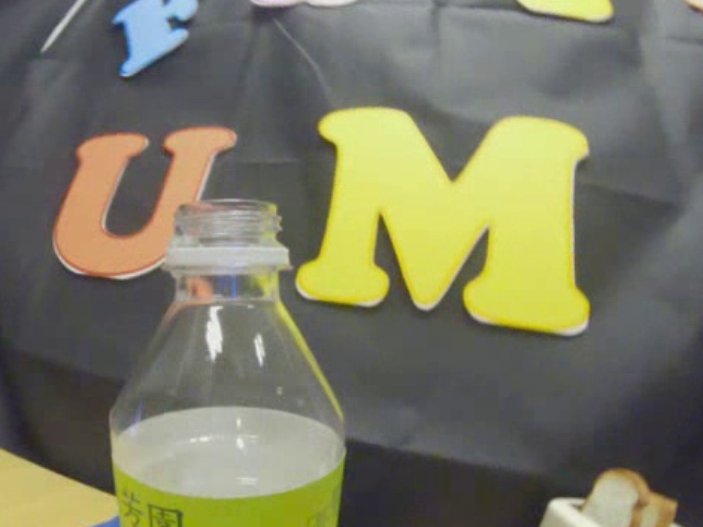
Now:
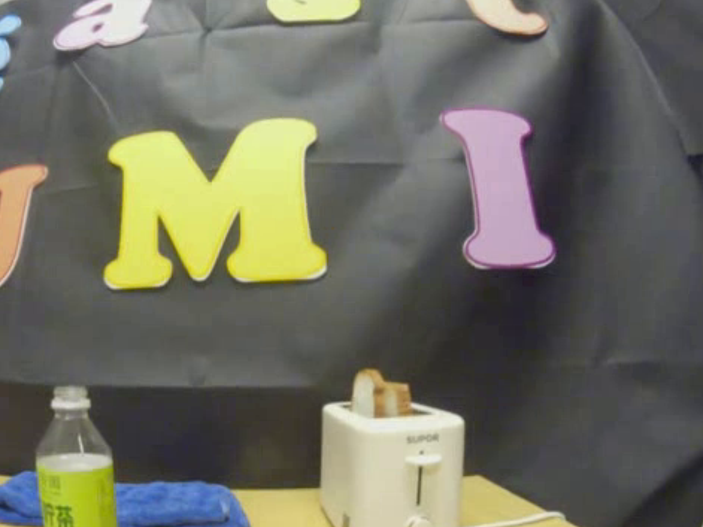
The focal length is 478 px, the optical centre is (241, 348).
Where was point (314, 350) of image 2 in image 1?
[550, 426]
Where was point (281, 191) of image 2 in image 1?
[543, 211]
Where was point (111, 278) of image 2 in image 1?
[305, 284]
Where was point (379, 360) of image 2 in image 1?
[628, 456]
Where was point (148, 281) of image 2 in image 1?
[354, 296]
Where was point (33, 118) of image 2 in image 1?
[222, 76]
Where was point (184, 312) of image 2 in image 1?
[392, 346]
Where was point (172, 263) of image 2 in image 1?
[390, 279]
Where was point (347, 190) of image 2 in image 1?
[617, 226]
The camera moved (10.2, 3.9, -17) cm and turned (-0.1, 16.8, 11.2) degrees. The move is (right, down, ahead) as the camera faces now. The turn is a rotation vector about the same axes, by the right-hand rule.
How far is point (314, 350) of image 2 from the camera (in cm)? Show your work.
Same point in image 1: (550, 426)
Lens distortion: too large to triangulate
Depth by eye ≈ 67.9 cm
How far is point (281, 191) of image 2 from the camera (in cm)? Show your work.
Same point in image 1: (543, 211)
Lens distortion: too large to triangulate
Depth by eye ≈ 71.3 cm
